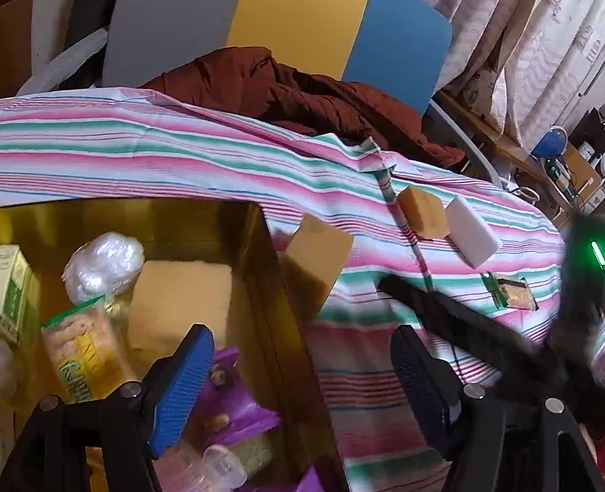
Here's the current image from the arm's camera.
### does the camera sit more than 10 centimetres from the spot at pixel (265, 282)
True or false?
true

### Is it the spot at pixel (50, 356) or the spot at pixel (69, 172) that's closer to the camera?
the spot at pixel (50, 356)

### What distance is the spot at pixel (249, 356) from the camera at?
20.9 centimetres

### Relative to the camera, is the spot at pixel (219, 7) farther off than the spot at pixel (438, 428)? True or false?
true

